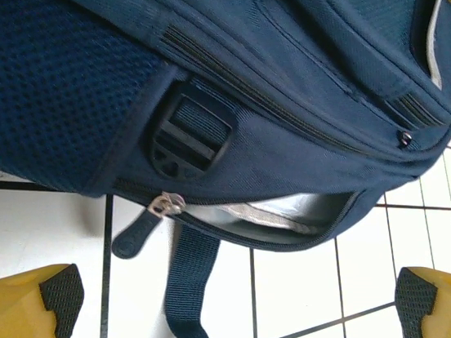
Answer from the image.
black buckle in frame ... 1.
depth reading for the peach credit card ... Not in the image.
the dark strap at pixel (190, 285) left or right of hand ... Left.
